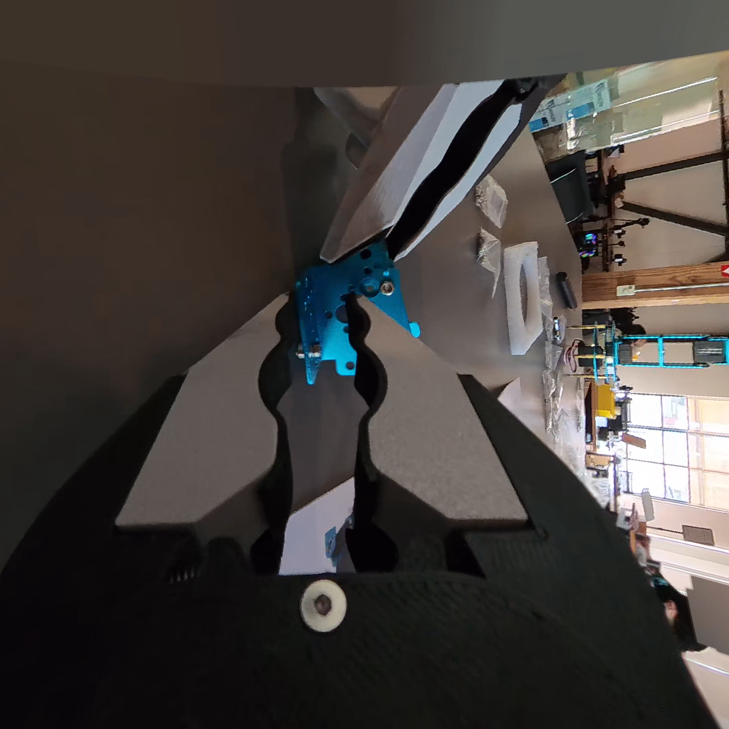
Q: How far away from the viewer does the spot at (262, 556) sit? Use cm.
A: 14.8 cm
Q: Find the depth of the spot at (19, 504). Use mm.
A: 86 mm
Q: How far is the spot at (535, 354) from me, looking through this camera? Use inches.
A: 22.3 in
